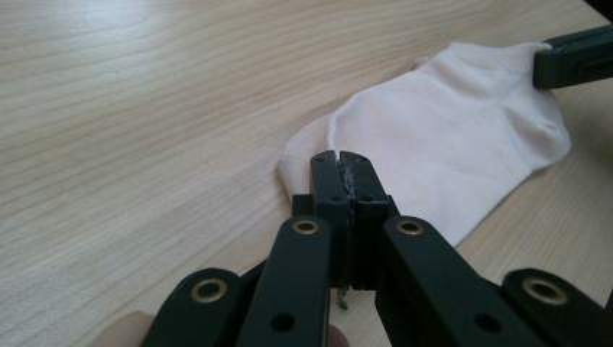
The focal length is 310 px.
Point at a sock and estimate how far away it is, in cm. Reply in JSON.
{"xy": [456, 129], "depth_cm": 17.5}
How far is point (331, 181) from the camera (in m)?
0.094
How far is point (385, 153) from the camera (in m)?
0.153
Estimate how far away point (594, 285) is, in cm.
16.3
